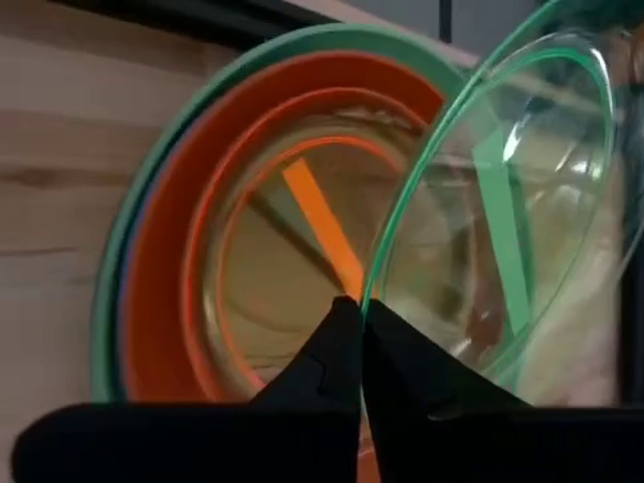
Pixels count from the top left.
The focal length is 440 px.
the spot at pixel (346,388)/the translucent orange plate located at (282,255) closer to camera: the spot at pixel (346,388)
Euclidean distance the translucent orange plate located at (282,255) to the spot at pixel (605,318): 17.1 in
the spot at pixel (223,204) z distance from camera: 6.3 in
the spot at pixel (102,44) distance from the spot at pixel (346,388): 5.9 in
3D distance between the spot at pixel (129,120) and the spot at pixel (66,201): 1.5 in
